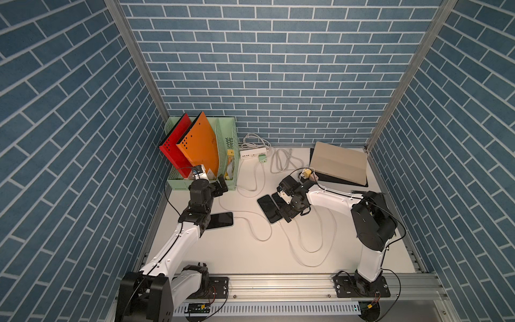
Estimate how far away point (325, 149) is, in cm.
121.8
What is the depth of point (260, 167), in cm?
113.1
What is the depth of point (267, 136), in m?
1.21
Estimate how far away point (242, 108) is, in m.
1.06
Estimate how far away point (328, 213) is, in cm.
95.3
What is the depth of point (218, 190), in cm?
76.4
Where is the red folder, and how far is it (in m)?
(169, 146), 0.840 m
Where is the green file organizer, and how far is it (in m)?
(171, 123), 1.002 m
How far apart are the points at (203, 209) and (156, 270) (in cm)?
22.5
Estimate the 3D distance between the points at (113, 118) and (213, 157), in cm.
45.4
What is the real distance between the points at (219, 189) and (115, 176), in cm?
38.0
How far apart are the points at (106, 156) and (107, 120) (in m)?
0.12
